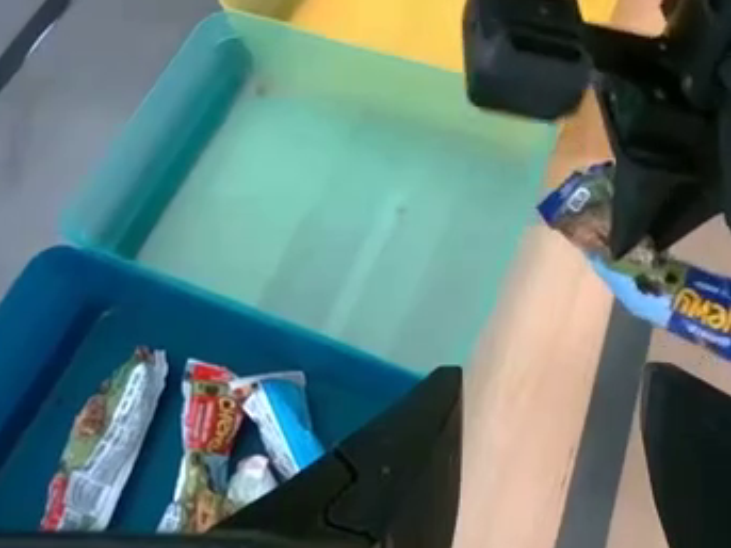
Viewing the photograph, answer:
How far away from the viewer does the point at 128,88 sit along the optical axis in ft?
5.859

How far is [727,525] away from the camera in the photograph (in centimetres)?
6.9

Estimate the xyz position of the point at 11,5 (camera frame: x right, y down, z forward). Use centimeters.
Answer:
(-93.6, -72.2, 200.5)

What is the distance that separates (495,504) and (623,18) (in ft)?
1.204

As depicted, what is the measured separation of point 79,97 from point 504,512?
1.717m

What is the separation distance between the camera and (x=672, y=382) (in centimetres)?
9.0

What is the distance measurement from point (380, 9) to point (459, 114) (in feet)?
0.476

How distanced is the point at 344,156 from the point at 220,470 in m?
0.225

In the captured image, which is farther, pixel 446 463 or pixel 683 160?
pixel 683 160

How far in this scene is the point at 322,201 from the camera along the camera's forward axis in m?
0.480

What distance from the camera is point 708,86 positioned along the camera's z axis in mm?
193

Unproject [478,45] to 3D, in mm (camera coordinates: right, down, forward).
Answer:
(33, -66, 196)

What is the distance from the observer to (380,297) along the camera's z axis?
1.442 feet

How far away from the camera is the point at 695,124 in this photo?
207 mm

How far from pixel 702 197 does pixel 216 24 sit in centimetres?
36.6

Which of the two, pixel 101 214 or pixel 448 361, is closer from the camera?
pixel 448 361

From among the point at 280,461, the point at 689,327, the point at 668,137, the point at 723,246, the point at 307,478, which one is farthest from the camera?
the point at 723,246

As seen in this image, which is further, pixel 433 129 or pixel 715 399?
pixel 433 129

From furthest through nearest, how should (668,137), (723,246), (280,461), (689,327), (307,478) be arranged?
(723,246), (280,461), (689,327), (668,137), (307,478)

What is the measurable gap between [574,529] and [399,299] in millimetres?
170

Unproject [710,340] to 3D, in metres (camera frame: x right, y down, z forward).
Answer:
(0.139, 0.027, 0.260)

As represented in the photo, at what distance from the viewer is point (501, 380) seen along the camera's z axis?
0.401 meters

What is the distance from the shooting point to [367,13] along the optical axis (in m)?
0.546
